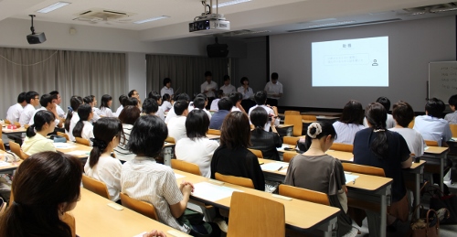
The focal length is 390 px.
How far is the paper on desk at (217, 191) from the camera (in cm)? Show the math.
Opposite edges: (200, 182), (241, 191)
Physical size ≈ 30.9 cm
Size in the image = √((241 - 200)² + (191 - 182)²) = 42 px
Depth = focal length · physical size / size in the image = 390 · 30.9 / 42 = 286.9 cm
